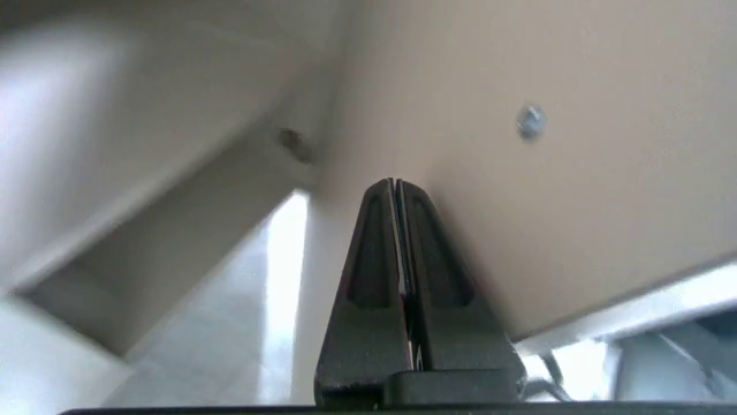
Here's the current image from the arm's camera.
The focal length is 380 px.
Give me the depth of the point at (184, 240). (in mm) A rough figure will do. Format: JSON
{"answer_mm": 551}
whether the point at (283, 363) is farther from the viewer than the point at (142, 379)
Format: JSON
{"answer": true}
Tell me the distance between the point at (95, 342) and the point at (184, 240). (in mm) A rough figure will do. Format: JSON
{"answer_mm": 167}
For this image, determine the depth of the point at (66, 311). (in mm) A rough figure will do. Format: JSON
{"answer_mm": 450}
